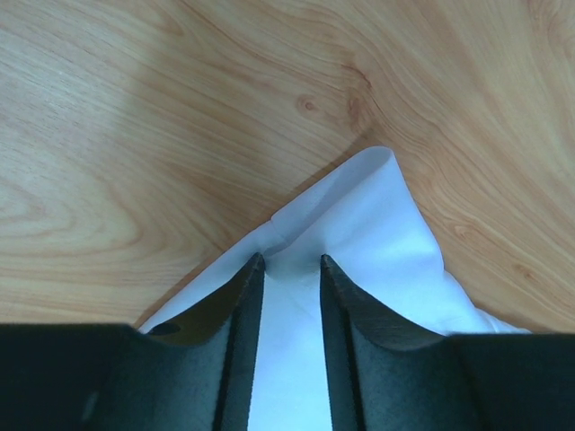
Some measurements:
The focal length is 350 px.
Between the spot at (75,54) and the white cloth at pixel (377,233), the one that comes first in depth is the spot at (75,54).
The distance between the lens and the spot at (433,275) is 8 inches.
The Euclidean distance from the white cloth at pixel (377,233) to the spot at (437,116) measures 2 inches.
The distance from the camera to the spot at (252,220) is 6 inches.
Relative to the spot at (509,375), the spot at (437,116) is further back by 5 inches.
